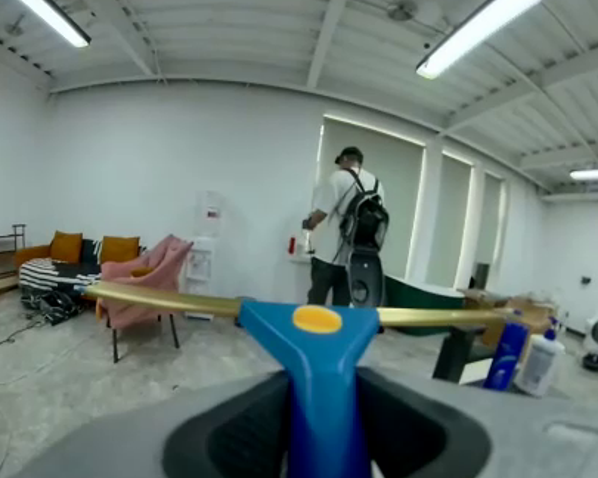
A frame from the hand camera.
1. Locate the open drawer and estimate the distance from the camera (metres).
Not in this picture.
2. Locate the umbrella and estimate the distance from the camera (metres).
Umbrella not found.
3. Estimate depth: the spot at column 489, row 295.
Around 2.33 m.
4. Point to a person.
column 340, row 201
